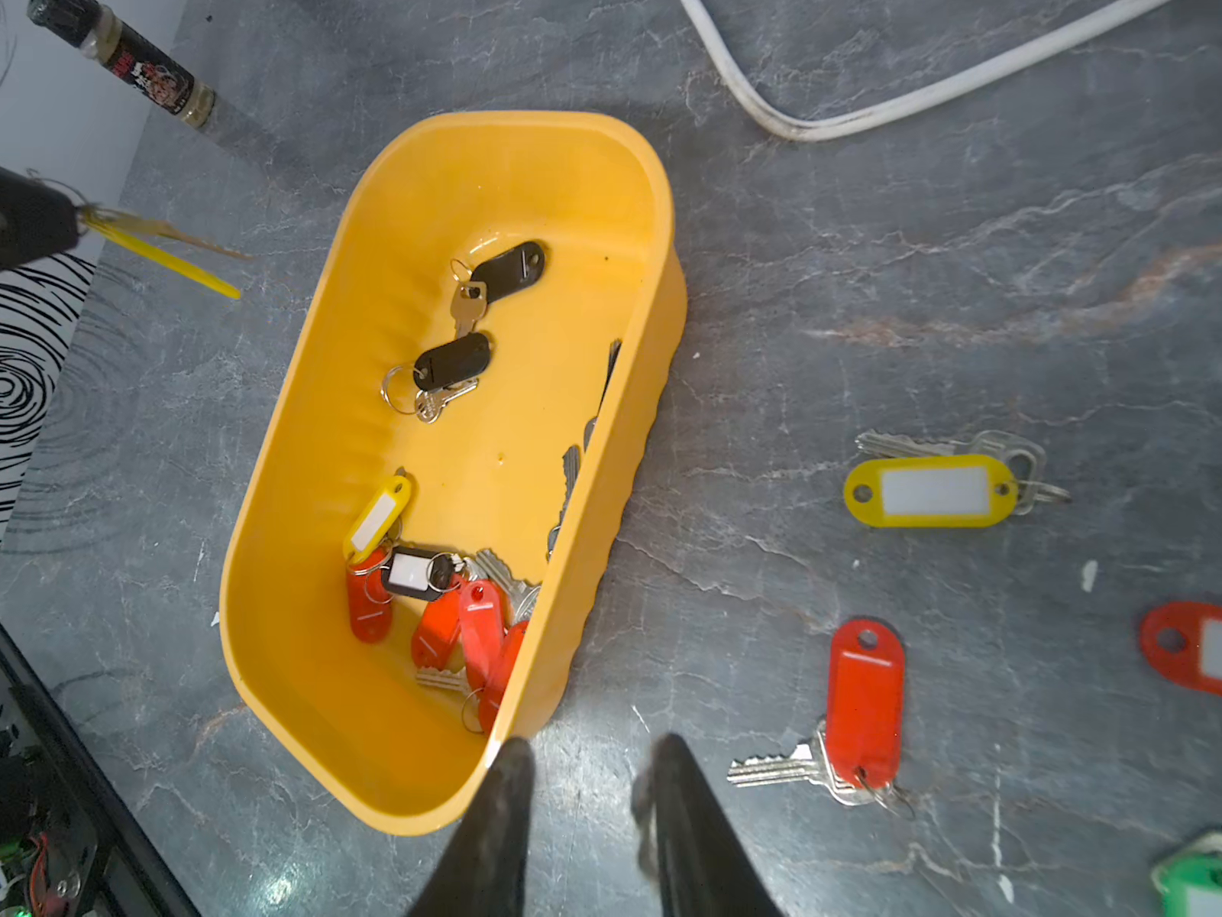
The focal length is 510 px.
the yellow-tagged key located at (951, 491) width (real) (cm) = 2
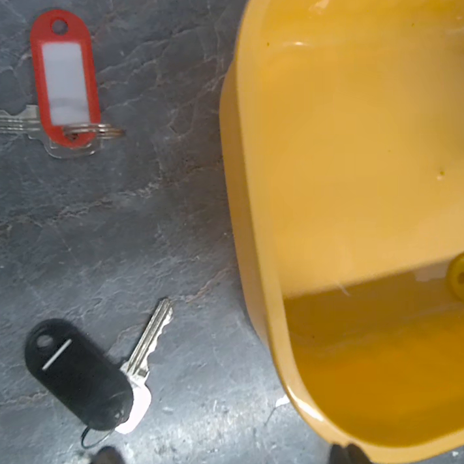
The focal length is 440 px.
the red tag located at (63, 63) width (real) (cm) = 2
